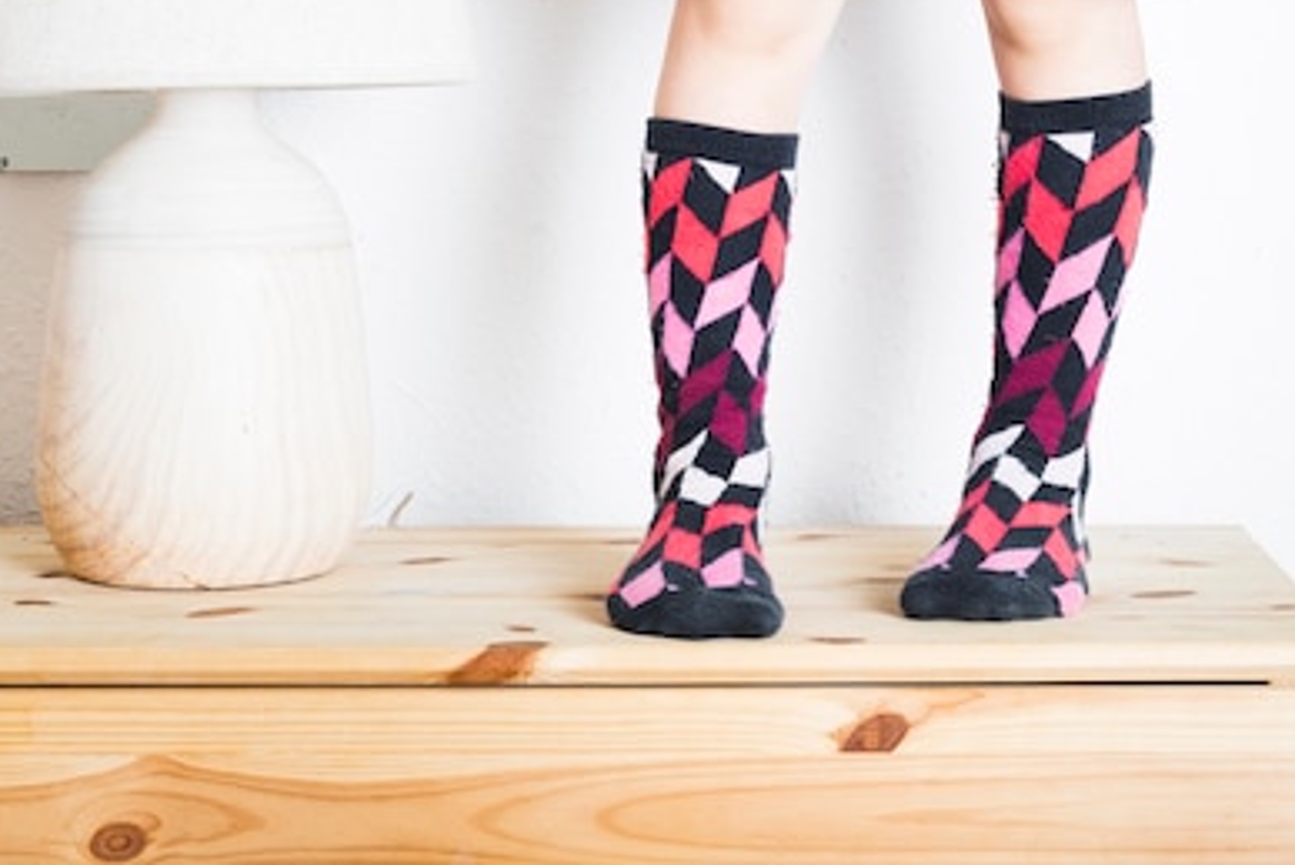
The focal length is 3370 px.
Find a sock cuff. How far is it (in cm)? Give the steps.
Position in the image: (722, 145)
Opposite edges: (645, 135), (796, 151)
Size in pixels = sqrt((796 - 645)**2 + (151 - 135)**2) = 152 px
Actual size ~ 7.3 cm
Distance = focal length * actual size / size in pixels = 3370 * 7.3 / 152 = 161.8 cm
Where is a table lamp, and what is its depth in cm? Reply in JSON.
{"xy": [195, 8], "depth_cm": 161.1}
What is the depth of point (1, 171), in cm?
189.6
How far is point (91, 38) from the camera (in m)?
1.607
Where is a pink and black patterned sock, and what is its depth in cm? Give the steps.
Position in the image: (1043, 359)
Opposite edges: (996, 619), (1096, 98)
Size in pixels = sqrt((1096 - 996)**2 + (619 - 98)**2) = 531 px
Actual size ~ 26.0 cm
Distance = focal length * actual size / size in pixels = 3370 * 26.0 / 531 = 165.0 cm
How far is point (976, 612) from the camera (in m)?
1.587
